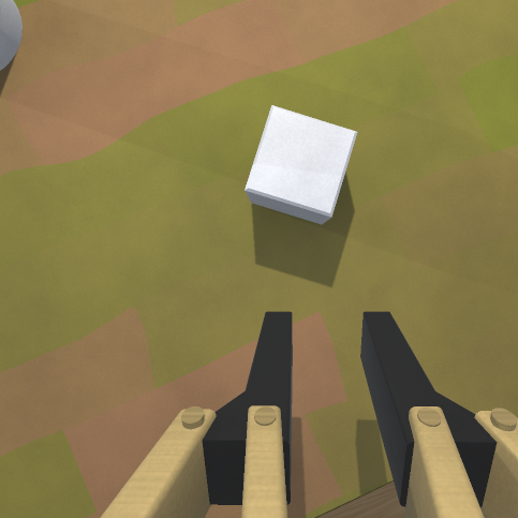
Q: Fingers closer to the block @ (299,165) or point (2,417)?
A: block @ (299,165)
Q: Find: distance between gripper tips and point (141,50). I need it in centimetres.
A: 16.6
